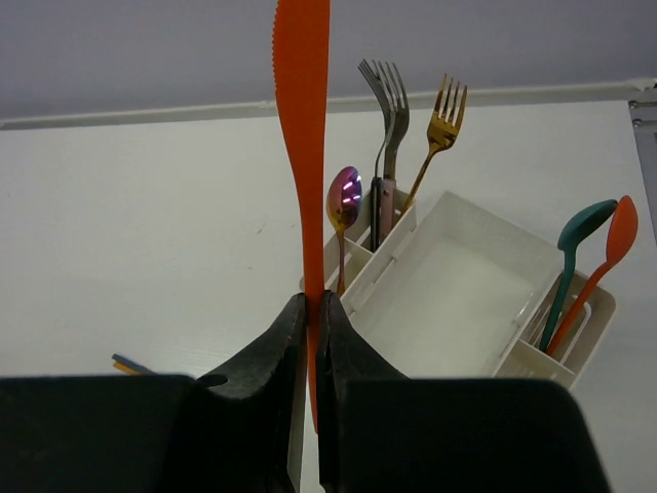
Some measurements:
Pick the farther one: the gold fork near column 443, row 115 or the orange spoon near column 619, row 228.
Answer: The gold fork, I'd say.
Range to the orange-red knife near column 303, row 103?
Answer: Estimated at 100 mm.
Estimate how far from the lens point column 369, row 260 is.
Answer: Its depth is about 333 mm.
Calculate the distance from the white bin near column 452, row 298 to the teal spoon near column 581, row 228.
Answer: It's about 200 mm.
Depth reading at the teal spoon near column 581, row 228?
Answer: Roughly 249 mm.
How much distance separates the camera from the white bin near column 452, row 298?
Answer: The camera is 437 mm from the white bin near column 452, row 298.
